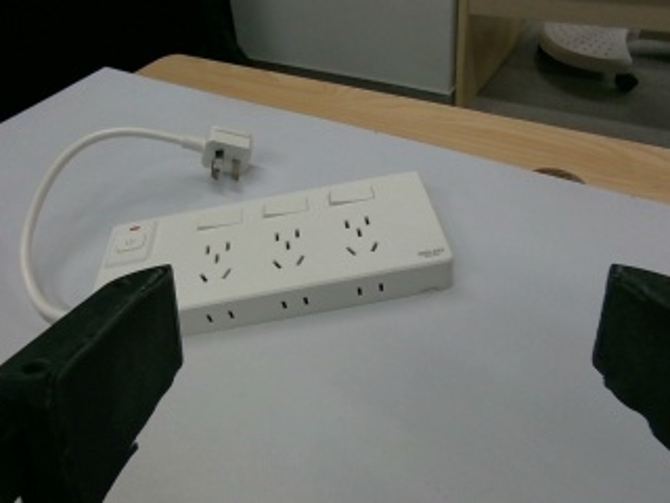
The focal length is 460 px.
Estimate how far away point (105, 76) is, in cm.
56.4
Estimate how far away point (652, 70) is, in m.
1.608
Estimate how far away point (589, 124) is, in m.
1.428
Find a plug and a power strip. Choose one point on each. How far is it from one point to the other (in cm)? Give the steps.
Plug: pixel (229, 143), depth: about 34.6 cm
Power strip: pixel (296, 254), depth: about 27.0 cm
Gap in the image plane: about 10.3 cm
Depth gap = 34.6 - 27.0 = 7.6 cm
Total distance = sqrt(gap in the image plane^2 + depth gap^2) = sqrt(10.3^2 + 7.6^2) = 12.8 cm
